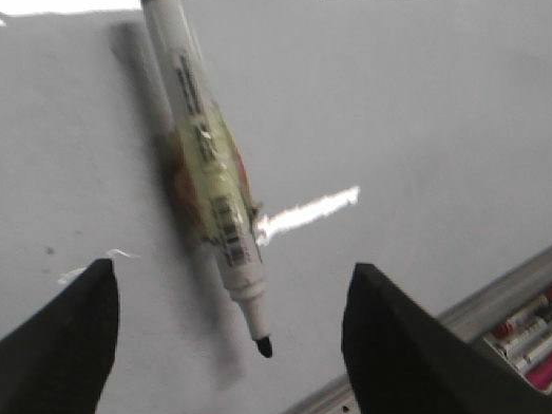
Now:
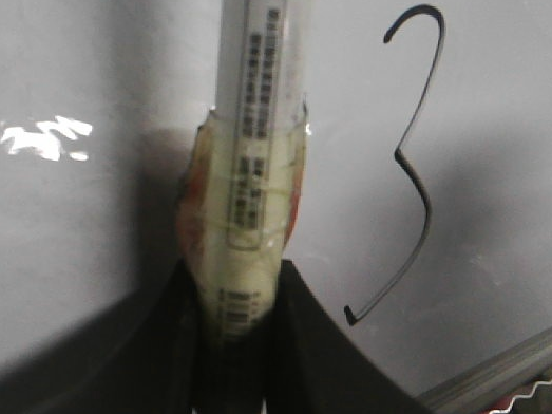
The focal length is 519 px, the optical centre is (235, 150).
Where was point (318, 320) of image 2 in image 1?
on the gripper
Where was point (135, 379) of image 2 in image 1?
on the gripper
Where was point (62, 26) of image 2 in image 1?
[102, 117]
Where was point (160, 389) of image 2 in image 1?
on the gripper
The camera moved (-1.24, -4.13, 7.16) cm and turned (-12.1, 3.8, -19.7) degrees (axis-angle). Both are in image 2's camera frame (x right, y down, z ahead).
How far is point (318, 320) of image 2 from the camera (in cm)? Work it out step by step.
Same point in image 1: it moves with the camera, so can't triangulate
Depth ≈ 8.8 cm
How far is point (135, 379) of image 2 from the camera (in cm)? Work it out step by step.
Same point in image 1: it moves with the camera, so can't triangulate
Depth ≈ 7.0 cm
